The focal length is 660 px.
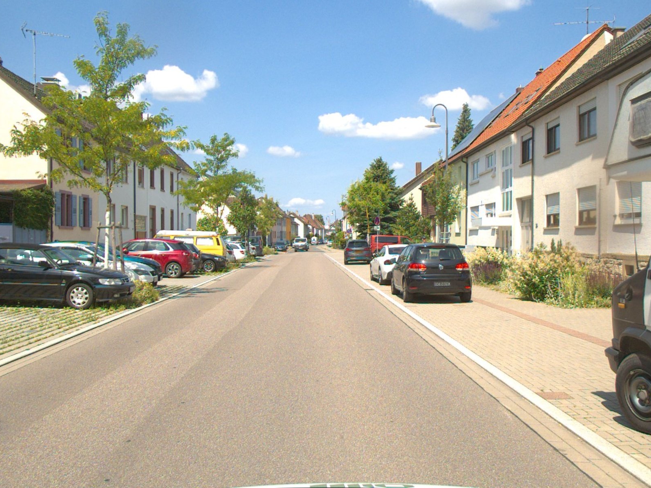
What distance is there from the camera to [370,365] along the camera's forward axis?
324 inches

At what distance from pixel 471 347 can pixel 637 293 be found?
14.4 ft

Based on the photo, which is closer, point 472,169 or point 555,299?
point 555,299

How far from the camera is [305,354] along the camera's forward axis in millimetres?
9086

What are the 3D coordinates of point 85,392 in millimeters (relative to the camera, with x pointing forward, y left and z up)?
(6831, 2487, -1470)

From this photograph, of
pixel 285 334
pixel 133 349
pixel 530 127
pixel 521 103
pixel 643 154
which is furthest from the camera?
pixel 521 103

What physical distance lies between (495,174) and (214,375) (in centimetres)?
3043

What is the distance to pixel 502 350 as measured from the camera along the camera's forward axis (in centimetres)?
928

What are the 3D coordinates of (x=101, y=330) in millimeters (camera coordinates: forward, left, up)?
(12051, 4111, -1505)

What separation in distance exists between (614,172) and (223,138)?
114 ft

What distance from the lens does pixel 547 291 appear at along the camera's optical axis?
55.2 ft

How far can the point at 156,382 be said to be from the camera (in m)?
7.26

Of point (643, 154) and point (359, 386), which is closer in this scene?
point (643, 154)

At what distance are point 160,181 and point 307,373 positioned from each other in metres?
46.5

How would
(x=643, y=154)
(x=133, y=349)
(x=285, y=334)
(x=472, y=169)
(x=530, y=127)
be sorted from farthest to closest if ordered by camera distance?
(x=472, y=169) → (x=530, y=127) → (x=285, y=334) → (x=133, y=349) → (x=643, y=154)

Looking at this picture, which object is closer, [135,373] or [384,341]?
[135,373]

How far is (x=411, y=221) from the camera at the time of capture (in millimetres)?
60249

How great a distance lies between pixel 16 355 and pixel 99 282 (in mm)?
5913

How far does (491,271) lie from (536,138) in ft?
27.7

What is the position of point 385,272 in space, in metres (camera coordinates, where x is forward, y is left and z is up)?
(23.46, -2.16, -0.98)

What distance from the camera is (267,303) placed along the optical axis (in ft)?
54.1

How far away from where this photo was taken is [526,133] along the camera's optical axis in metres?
30.7

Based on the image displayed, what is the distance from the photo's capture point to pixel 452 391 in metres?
6.83
